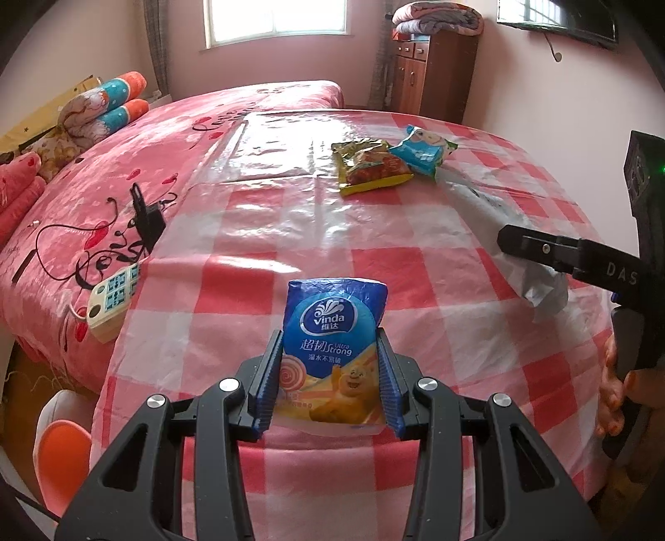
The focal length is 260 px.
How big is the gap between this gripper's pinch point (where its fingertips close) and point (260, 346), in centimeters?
4.5

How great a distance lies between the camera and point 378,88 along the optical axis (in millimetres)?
1951

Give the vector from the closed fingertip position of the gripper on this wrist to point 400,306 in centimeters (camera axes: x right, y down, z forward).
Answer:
(4.8, -1.2, 3.4)

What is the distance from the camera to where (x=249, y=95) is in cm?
103.5

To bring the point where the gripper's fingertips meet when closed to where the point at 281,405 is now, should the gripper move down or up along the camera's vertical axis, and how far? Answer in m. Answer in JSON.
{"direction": "down", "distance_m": 0.021}

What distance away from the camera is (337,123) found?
14.29 inches

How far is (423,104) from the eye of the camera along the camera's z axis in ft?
4.06

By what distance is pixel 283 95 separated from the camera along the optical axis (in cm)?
93.4

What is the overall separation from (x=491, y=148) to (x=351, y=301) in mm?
448

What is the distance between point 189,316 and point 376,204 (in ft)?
0.61

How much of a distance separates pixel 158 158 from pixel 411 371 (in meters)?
0.81

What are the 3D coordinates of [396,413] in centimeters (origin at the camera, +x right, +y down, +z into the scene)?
(2.2, 4.6, 7.1)

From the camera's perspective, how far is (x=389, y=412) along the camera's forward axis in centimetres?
7.9

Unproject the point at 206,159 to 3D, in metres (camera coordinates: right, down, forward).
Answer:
(-0.170, -0.156, 0.301)

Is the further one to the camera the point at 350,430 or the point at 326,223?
the point at 326,223

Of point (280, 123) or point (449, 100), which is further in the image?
point (449, 100)

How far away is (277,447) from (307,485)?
0.087 ft

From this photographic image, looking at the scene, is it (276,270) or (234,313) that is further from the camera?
(276,270)

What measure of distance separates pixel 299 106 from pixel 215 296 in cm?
82.9

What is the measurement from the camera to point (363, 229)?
0.687ft

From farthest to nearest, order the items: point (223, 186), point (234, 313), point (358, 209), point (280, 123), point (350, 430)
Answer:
point (280, 123) > point (223, 186) > point (358, 209) > point (234, 313) > point (350, 430)

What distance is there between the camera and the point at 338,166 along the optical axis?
0.26 metres

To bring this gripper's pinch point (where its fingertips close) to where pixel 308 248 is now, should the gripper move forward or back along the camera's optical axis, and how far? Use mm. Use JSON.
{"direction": "forward", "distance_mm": 64}

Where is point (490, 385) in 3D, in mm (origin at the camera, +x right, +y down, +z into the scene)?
(103, 73, 127)

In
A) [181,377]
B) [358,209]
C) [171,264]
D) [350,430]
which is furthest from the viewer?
[358,209]

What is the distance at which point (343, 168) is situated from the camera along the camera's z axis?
0.848 ft

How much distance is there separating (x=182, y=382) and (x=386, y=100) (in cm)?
262.4
